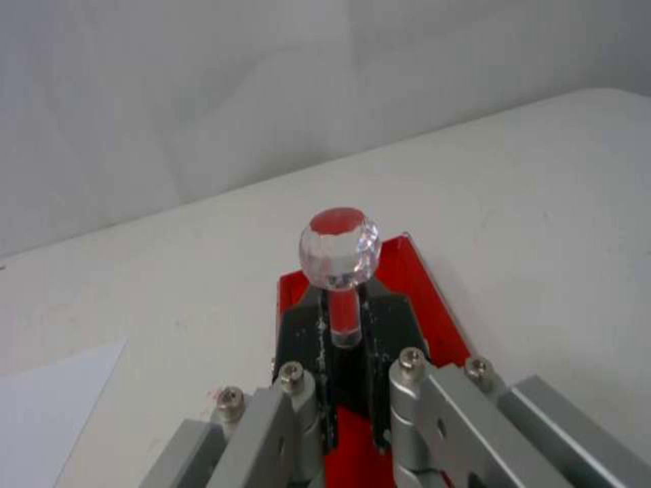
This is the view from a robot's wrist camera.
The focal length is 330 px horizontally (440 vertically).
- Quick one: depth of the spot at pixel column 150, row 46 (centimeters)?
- Roughly 34.6 cm.
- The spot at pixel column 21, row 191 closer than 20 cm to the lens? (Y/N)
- N
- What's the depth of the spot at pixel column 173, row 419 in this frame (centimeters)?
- Close to 20.4 cm.
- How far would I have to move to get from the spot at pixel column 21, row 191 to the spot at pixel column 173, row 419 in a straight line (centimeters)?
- I'd say 38.7 cm.
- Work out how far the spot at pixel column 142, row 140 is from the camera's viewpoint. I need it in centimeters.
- About 38.7 cm from the camera.
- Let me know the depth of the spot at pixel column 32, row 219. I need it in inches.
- Maybe 17.0 in.
